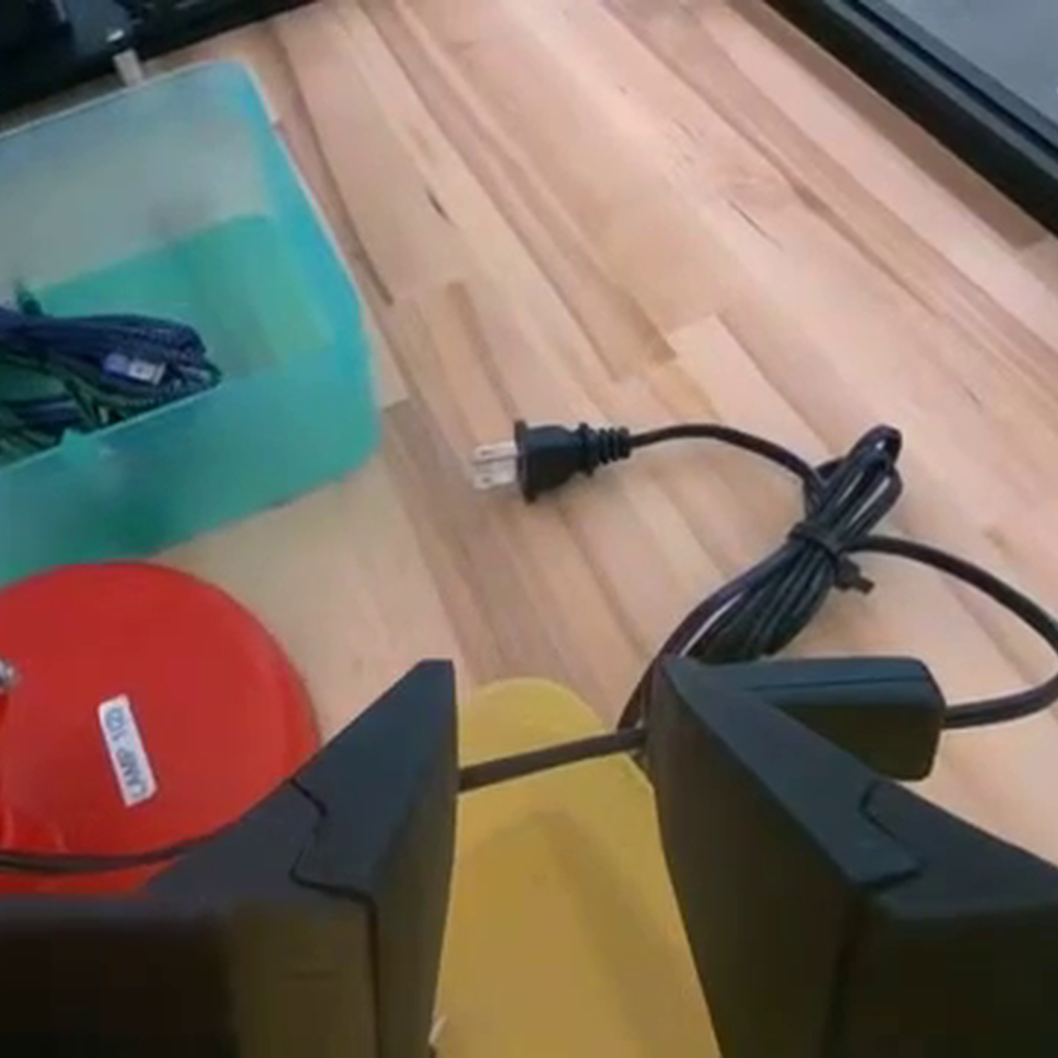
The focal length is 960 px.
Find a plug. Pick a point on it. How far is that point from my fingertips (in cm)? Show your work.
Where the fingertips would meet: pixel (560, 697), depth ≈ 10.9 cm
Plug: pixel (551, 454), depth ≈ 31.3 cm
Ahead = object depth - fingertip depth = 31.3 - 10.9 = 20.4 cm
Right of the fingertips ≈ 1.7 cm
Down from the fingertips ≈ -4.5 cm
Total distance = √(ahead² + right² + down²) = √(20.4² + 1.7² + (-4.5)²) = 21.0 cm
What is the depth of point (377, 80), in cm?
48.1
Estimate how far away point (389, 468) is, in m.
0.341
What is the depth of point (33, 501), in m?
0.288
